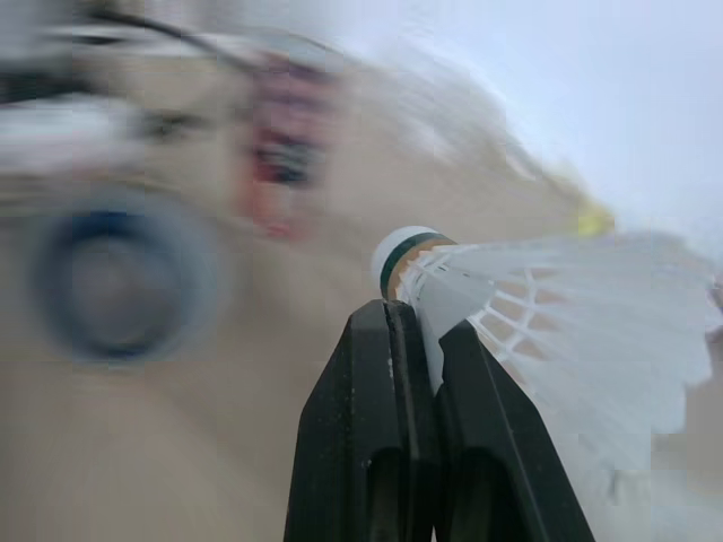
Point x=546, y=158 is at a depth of 68 cm.
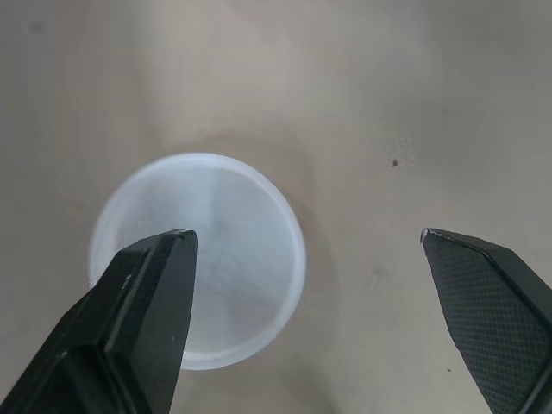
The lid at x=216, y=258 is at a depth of 11 cm.
